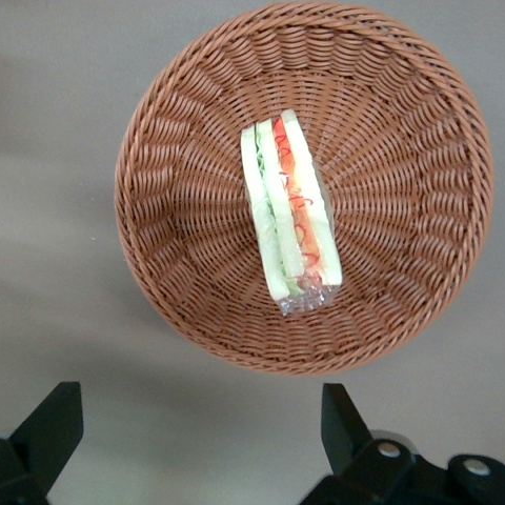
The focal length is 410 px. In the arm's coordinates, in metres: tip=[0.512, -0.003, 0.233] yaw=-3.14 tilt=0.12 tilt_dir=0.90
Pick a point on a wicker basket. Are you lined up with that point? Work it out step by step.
Wicker basket: at (390, 116)
Going straight down, the gripper lands at: (238, 253)
Gap right in the picture ~ 0.127 m
Gap up in the picture ~ 0.118 m
Picture right, in the arm's axes = (cos(yaw), sin(yaw)) = (cos(-3.14), sin(-3.14)) = (-1.000, -0.002)
Picture up, in the arm's axes = (-sin(yaw), cos(yaw)) = (0.002, -1.000)
Move = gap right * picture right + gap up * picture up = 0.127 * (-1.000, -0.002) + 0.118 * (0.002, -1.000) = (-0.127, -0.118) m
Target = tip + move = (0.512, -0.003) + (-0.127, -0.118) = (0.385, -0.121) m
Distance to move = sqrt((-0.127)**2 + (-0.118)**2) = 0.173 m
Lined up (within 0.02 m)? 0.173 >= 0.02, so no
